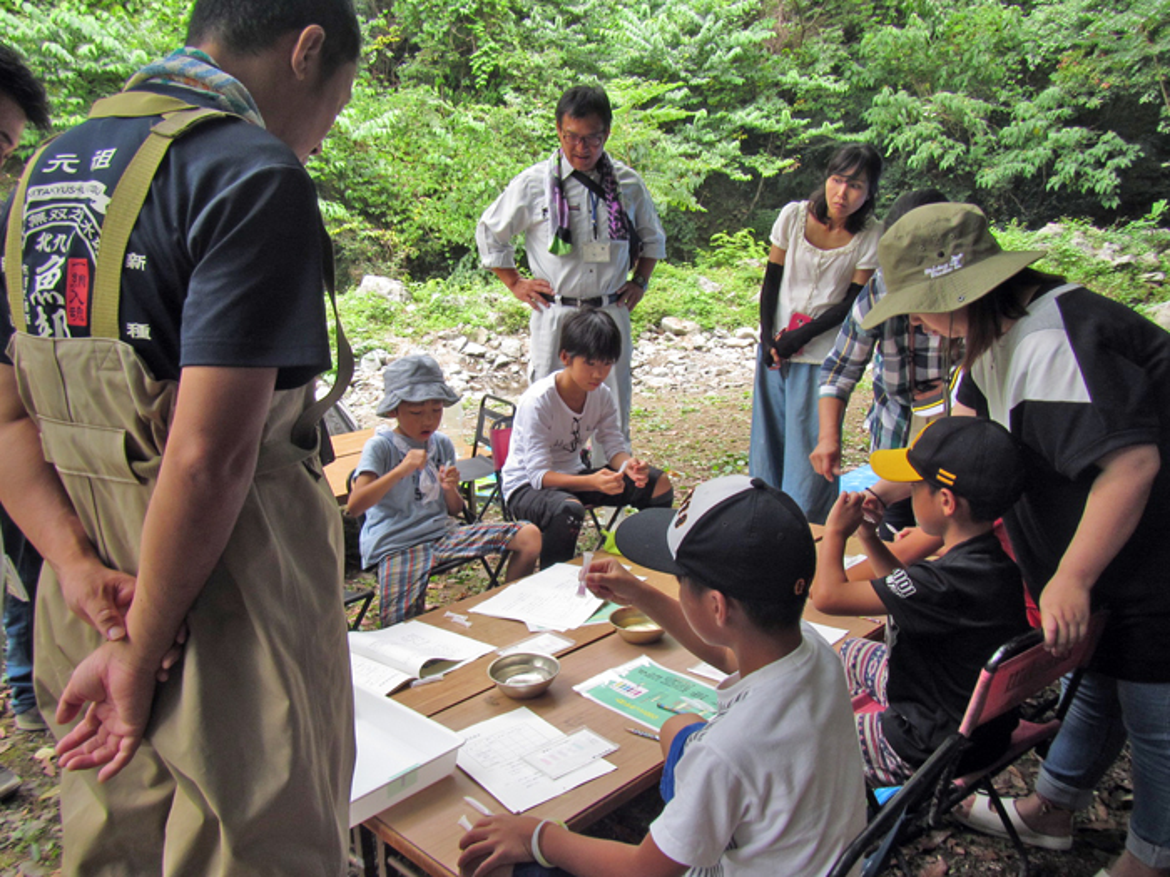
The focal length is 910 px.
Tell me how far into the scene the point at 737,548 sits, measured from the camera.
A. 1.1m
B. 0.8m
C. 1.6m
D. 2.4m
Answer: A
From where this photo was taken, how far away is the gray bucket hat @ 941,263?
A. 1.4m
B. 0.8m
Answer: A
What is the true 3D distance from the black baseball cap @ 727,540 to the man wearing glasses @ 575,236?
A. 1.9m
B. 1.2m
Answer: A
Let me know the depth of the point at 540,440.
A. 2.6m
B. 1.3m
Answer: A
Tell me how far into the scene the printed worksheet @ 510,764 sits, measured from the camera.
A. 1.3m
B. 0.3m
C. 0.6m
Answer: A
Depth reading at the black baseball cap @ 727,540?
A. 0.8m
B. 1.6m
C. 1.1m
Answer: C
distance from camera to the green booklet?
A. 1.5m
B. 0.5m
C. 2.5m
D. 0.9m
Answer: A
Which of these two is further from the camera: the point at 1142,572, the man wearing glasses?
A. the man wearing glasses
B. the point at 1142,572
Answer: A
